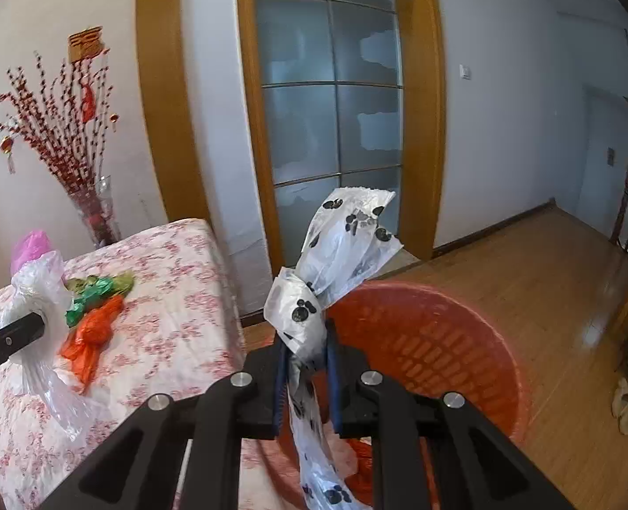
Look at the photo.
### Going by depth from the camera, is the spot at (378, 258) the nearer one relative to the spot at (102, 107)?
yes

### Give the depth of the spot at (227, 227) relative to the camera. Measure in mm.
The spot at (227, 227) appears at a camera distance of 1033 millimetres.

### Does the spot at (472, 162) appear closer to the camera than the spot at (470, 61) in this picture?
no

